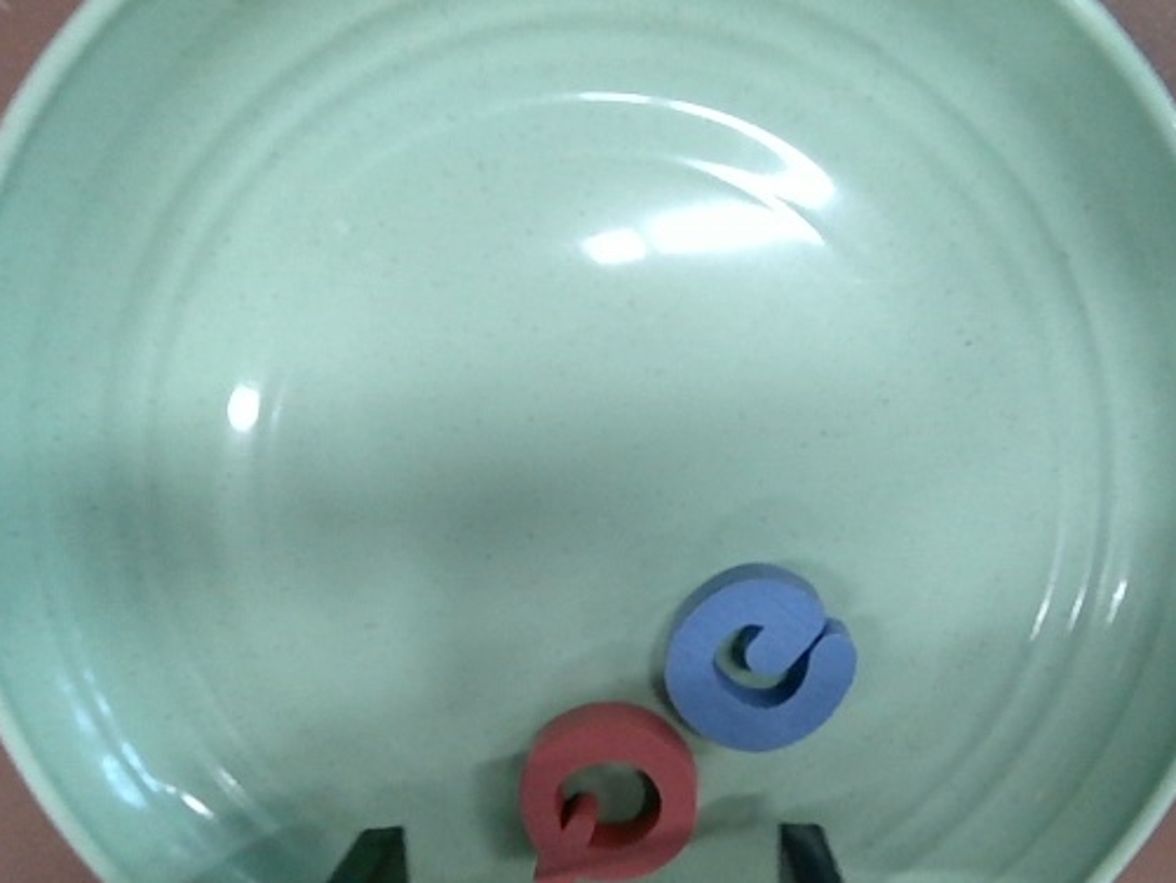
If the picture loses rows of pixels from its top, does the pink letter located at column 611, row 799 outlast the blue letter located at column 759, row 656?
Answer: yes
Counting pixel rows from the top of the image, which of the blue letter located at column 759, row 656 or the pink letter located at column 611, row 799 has the higher row index?
Answer: the pink letter
